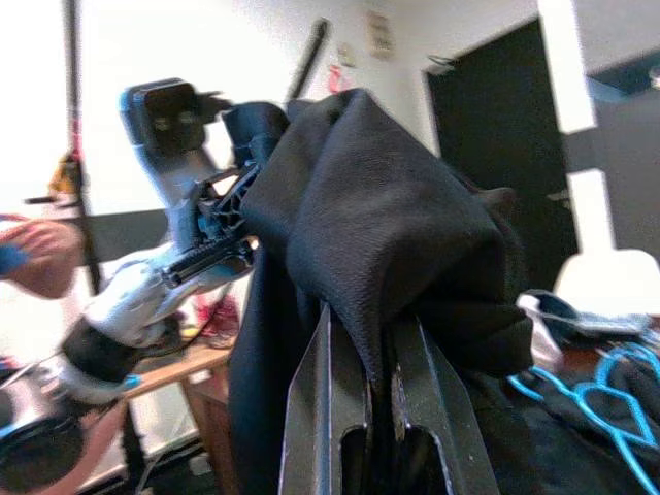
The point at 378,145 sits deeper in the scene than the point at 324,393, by 3.7 cm.
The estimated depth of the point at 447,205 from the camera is 9.4 cm.
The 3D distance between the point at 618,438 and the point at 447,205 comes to 40.4 cm.
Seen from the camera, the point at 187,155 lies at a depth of 29.6 cm.
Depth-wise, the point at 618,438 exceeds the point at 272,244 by 24.9 cm.
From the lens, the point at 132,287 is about 32.5 cm away.
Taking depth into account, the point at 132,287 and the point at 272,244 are 24.7 cm apart.
